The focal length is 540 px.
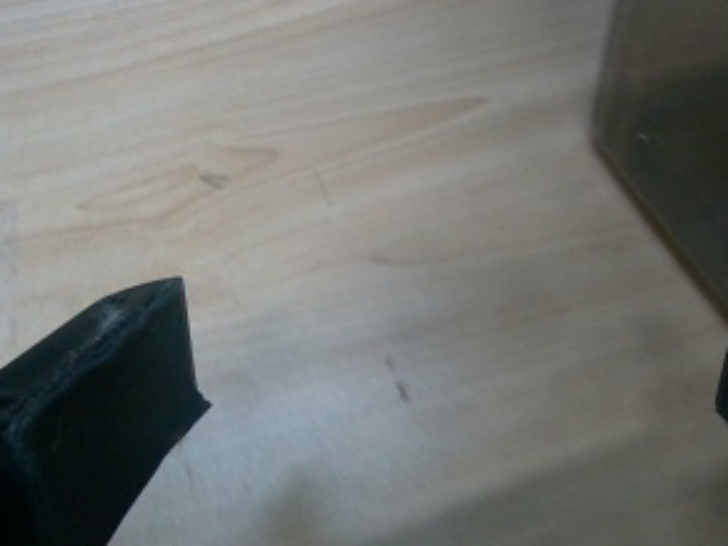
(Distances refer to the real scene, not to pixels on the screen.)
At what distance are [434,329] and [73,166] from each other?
0.130 meters

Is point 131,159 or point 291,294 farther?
point 131,159

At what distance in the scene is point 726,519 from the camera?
10.9 cm

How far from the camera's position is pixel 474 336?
0.138m

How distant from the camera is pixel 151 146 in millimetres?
186

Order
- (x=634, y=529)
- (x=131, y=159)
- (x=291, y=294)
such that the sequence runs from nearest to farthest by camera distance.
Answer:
(x=634, y=529), (x=291, y=294), (x=131, y=159)

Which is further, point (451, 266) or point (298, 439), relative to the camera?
point (451, 266)

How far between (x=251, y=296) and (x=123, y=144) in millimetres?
79

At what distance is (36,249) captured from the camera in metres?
0.166

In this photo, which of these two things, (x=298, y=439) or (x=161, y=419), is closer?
(x=161, y=419)

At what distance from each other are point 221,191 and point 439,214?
68 mm

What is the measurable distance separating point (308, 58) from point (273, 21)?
29 mm

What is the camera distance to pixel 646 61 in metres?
0.191

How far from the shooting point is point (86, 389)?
0.068 meters

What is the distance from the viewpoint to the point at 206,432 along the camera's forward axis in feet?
0.427

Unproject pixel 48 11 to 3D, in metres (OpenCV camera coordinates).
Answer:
(-0.130, -0.108, 0.236)

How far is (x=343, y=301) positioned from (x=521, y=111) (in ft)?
0.304

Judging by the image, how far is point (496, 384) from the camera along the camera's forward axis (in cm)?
13.0

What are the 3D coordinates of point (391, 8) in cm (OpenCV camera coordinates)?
(1.2, -10.6, 21.9)

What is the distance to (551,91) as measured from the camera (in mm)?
186

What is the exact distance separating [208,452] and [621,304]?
11.0 centimetres

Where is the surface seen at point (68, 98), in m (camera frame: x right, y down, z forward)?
(-0.105, -0.062, 0.203)

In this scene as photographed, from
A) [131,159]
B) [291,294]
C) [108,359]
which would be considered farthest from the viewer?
[131,159]
